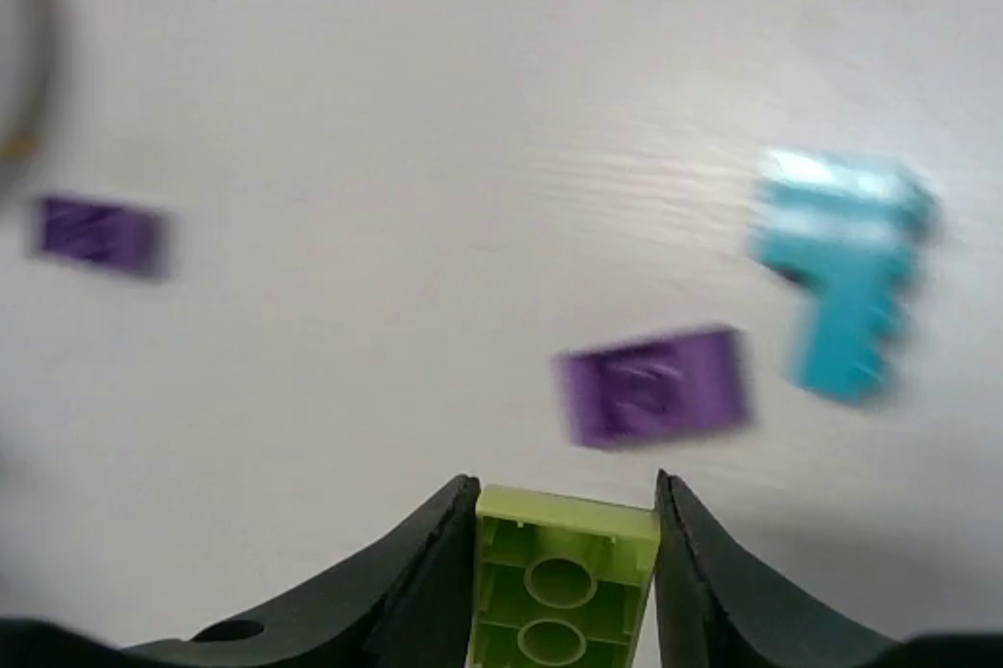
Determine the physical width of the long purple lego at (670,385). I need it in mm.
33 mm
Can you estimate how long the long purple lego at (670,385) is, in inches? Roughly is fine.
2 in
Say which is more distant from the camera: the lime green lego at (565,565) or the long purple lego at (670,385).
the long purple lego
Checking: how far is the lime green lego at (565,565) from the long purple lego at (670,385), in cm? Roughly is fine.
11 cm
